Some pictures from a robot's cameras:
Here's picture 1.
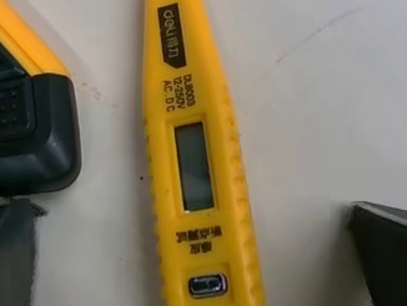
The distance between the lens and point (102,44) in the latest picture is 11.2 cm.
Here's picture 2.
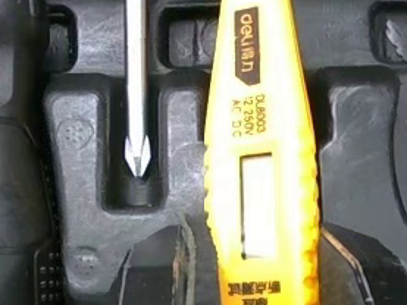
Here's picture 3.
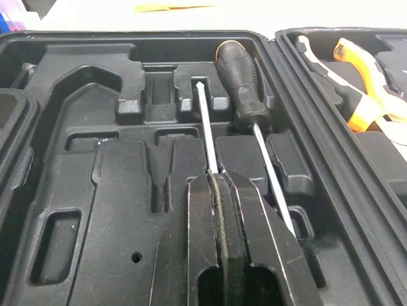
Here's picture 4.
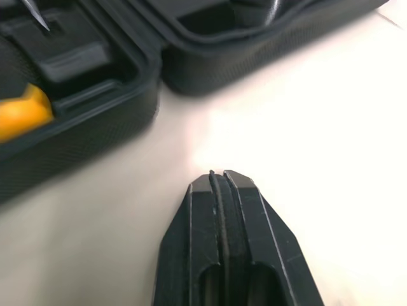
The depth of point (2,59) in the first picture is 9.5 cm.
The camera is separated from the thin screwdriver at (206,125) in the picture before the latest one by 14.2 cm.
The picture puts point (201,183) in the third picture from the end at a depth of 10.3 cm.
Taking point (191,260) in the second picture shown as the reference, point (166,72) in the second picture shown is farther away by 3.4 cm.
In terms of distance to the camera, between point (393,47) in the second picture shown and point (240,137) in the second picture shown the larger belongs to point (393,47) in the second picture shown.
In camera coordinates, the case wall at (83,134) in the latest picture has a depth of 8.1 cm.
